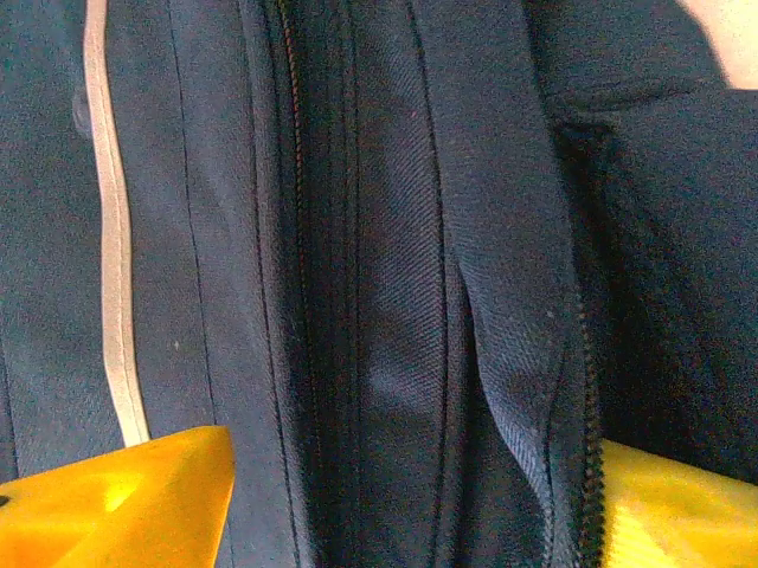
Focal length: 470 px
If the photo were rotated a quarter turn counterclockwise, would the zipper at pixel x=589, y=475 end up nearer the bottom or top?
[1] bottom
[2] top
2
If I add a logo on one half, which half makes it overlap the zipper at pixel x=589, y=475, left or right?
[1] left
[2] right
2
